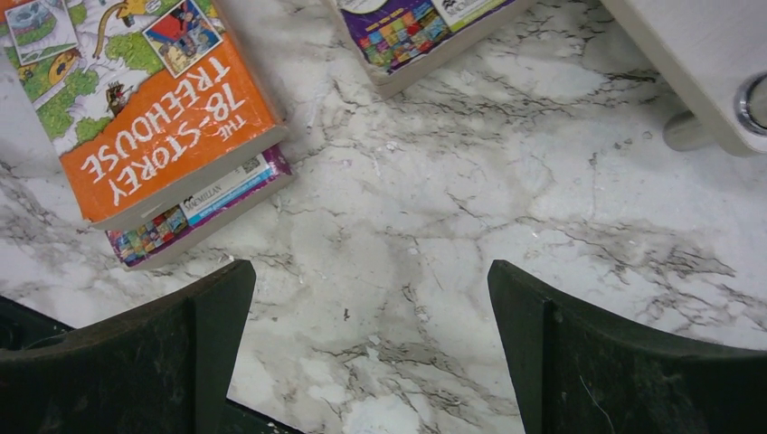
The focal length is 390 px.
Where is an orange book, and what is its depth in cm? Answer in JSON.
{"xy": [158, 115], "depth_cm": 24.0}
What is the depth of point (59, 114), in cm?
24.3
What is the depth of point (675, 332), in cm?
24.7
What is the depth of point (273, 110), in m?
0.245
